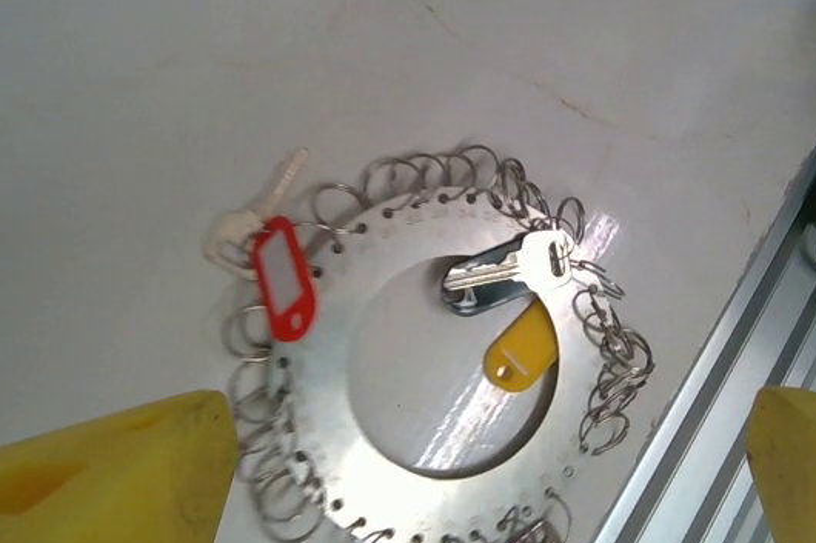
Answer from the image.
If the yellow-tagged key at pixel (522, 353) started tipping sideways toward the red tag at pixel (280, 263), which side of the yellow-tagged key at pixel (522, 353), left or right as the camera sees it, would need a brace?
Left.
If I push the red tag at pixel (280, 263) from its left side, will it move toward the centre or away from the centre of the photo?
Toward the centre.
